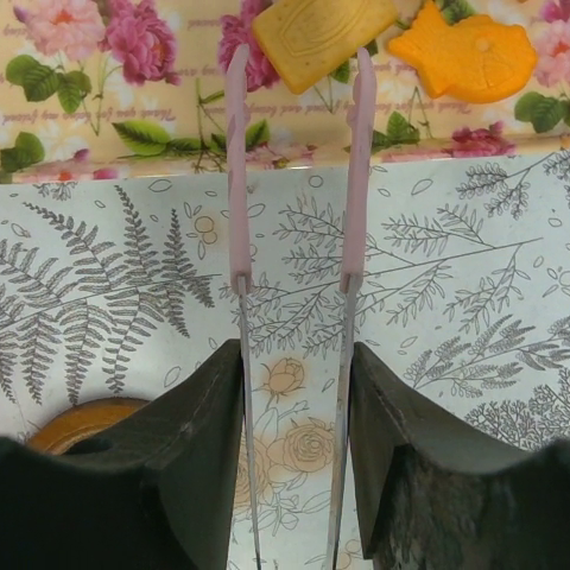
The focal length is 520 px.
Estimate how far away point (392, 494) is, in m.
0.074
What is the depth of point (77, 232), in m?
0.239
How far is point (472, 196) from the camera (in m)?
0.245
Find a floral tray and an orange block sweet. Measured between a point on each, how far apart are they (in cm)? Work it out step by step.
Floral tray: at (71, 83), depth ≈ 22.6 cm
Orange block sweet: at (473, 58), depth ≈ 21.6 cm
Offset in the image plane ≈ 17.4 cm
Depth offset = 22.6 − 21.6 = 1.0 cm
Straight-line distance = √(offset in the image plane² + depth offset²) = √(17.4² + 1.0²) = 17.4 cm
